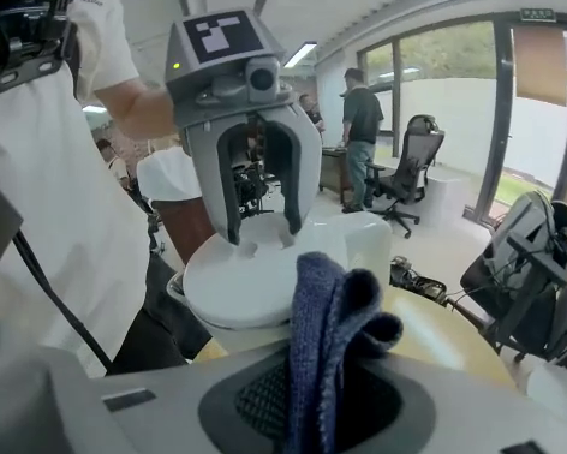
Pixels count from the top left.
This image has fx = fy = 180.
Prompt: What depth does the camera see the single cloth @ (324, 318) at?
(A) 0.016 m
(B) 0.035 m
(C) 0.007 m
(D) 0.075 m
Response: D

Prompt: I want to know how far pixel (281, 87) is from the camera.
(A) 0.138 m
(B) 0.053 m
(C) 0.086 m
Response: A

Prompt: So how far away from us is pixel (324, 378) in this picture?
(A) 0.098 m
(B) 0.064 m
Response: B

